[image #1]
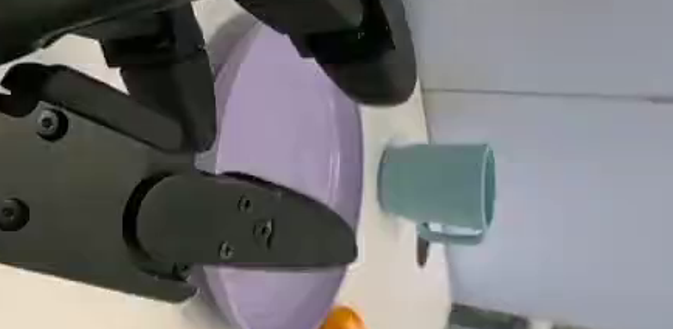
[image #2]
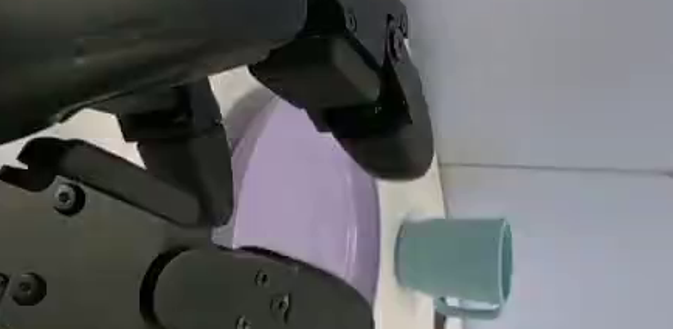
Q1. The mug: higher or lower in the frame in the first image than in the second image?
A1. Higher.

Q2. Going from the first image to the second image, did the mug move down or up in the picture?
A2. Down.

